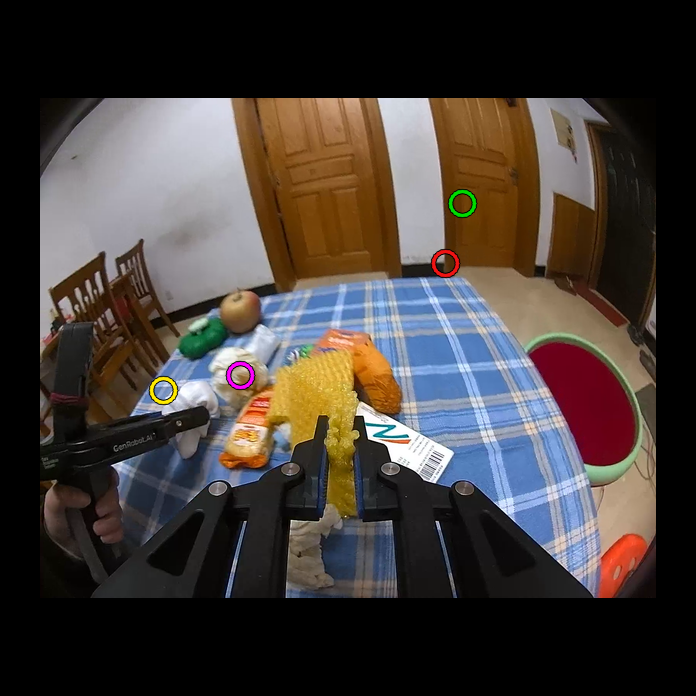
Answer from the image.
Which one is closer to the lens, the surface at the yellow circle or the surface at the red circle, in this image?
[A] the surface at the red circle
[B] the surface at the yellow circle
B
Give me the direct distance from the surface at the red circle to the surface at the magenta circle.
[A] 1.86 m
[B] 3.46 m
A
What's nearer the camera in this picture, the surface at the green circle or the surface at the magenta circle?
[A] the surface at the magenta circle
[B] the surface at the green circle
A
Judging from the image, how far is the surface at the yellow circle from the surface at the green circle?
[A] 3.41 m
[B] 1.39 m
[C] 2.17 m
C
